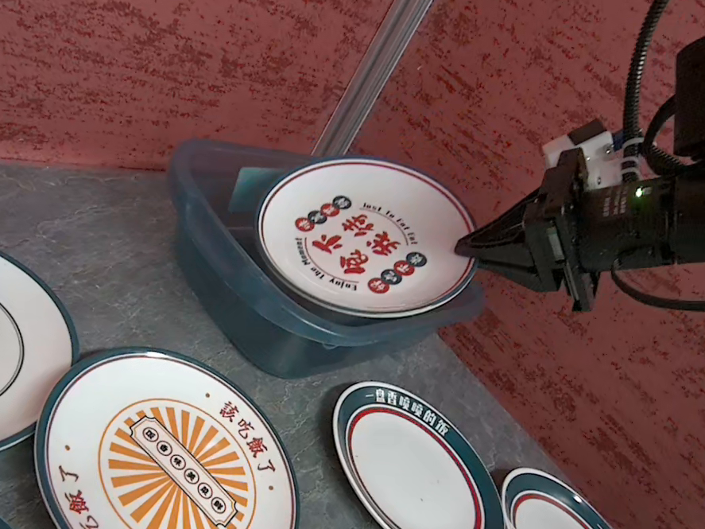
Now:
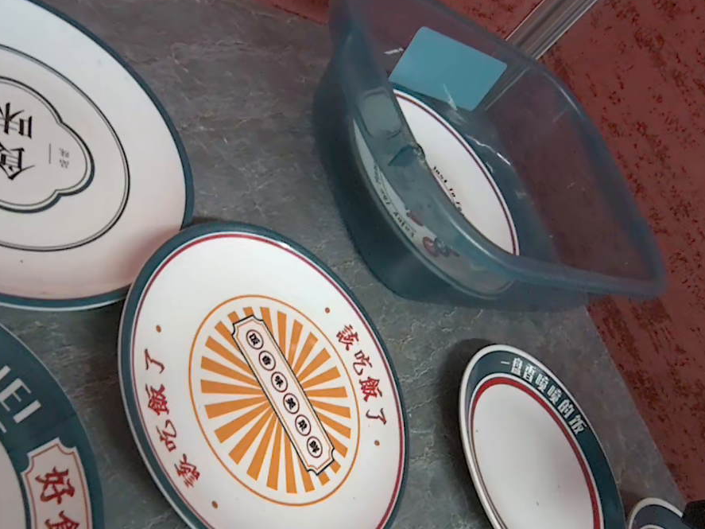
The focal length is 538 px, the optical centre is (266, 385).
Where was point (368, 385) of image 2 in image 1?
[254, 444]
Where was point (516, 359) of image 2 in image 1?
[378, 390]
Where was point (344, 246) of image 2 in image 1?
[215, 341]
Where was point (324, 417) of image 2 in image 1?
[222, 479]
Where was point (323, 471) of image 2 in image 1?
[229, 522]
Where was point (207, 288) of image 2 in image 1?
[103, 405]
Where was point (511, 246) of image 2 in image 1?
[357, 306]
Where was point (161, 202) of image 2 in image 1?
[51, 349]
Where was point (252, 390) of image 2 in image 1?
[156, 475]
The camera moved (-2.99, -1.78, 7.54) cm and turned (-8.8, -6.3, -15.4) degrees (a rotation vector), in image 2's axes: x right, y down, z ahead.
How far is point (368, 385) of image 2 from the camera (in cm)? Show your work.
In image 1: (254, 444)
Lens distortion: small
With the camera's turn undone = (254, 444) rotated by (8.8, 6.3, 15.4) degrees = (308, 365)
Disparity in x = 308 - 368 = -60 px
Pixels from centre = 308 - 266 = 42 px
Depth = (focal length · move right - pixels from centre · move ahead) / disparity = (538 · (-2.99) - 42 · 7.54) / (-60) = (-1608.62 - 316.68) / (-60) = -1925.3 / (-60) = 32.1 cm
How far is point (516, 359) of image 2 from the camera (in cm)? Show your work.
In image 1: (378, 390)
Lens distortion: small
With the camera's turn undone = (378, 390) rotated by (8.8, 6.3, 15.4) degrees = (447, 346)
Disparity in x = 447 - 516 = -69 px
Pixels from centre = 447 - 266 = 181 px
Depth = (focal length · move right - pixels from centre · move ahead) / disparity = (538 · (-2.99) - 181 · 7.54) / (-69) = (-1608.62 - 1364.74) / (-69) = -2973.36 / (-69) = 43.1 cm
